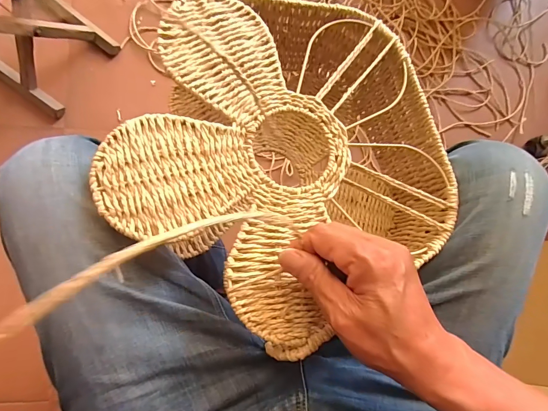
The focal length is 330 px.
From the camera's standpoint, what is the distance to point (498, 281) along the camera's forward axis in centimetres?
31.5

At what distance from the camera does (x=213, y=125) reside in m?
0.30

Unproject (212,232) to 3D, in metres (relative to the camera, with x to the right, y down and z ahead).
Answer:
(-0.075, 0.034, 0.390)

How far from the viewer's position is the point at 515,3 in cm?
91.1

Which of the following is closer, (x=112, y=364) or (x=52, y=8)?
(x=112, y=364)

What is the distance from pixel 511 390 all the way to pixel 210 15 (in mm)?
410

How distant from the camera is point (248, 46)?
1.098 ft

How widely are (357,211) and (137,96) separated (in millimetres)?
608

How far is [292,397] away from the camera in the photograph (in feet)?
1.00

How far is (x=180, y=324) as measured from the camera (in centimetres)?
31.8

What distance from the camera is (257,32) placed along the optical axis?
0.34 meters

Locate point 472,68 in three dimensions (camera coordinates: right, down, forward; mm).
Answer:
(511, -351, 871)

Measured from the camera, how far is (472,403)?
0.708ft

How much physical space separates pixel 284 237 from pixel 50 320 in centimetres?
21.7

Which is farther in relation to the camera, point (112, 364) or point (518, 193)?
point (518, 193)

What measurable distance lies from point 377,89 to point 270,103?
17.3cm

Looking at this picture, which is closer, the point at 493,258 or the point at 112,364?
the point at 112,364

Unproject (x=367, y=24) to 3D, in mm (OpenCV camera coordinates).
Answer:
(102, -199, 373)

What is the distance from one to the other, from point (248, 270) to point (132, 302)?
11.0 centimetres

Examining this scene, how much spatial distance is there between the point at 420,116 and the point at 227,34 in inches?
8.70

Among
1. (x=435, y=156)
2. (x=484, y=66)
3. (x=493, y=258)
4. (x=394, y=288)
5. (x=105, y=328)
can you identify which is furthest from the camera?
(x=484, y=66)

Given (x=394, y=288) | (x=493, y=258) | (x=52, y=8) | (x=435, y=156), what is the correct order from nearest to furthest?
(x=394, y=288) < (x=493, y=258) < (x=435, y=156) < (x=52, y=8)

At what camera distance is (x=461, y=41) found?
875 millimetres
